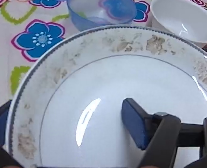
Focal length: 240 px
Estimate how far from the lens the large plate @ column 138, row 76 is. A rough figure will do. 17 cm
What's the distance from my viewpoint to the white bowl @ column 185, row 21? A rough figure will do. 37 cm
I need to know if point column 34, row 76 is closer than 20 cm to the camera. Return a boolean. true
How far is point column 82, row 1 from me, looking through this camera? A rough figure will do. 33 cm
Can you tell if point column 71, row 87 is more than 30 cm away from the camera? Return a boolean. false
